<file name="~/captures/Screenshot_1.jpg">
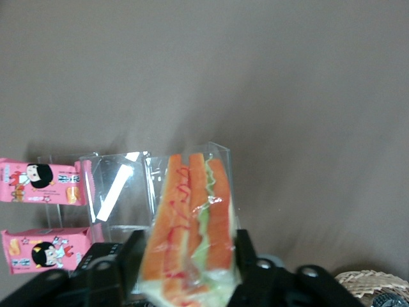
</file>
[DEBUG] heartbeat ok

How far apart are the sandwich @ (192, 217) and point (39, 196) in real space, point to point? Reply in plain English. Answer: As the crow flies, the sandwich @ (192, 217) to point (39, 196) is 24.9 cm.
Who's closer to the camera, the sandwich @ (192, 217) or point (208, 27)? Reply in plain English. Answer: In this photo, of the sandwich @ (192, 217) and point (208, 27), the one closer to the camera is the sandwich @ (192, 217).
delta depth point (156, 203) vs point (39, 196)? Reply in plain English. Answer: Point (156, 203) sits deeper in the scene than point (39, 196), by 7.4 cm.
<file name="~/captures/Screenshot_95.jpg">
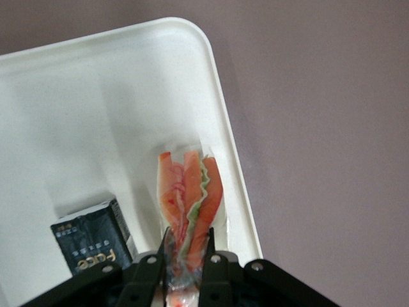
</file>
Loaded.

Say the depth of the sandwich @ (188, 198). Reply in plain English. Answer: The sandwich @ (188, 198) has a depth from the camera of 16.1 cm.
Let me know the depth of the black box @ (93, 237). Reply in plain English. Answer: From the lens, the black box @ (93, 237) is about 20.8 cm away.
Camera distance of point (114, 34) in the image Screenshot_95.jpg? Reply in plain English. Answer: From where the picture was taken, point (114, 34) in the image Screenshot_95.jpg is about 21.5 cm away.
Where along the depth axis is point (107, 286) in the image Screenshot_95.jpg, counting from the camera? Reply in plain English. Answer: Seen from the camera, point (107, 286) in the image Screenshot_95.jpg lies at a depth of 9.8 cm.
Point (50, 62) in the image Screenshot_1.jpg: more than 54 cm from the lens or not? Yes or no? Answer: No.
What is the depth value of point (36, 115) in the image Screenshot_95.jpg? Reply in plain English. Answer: Seen from the camera, point (36, 115) in the image Screenshot_95.jpg lies at a depth of 22.0 cm.
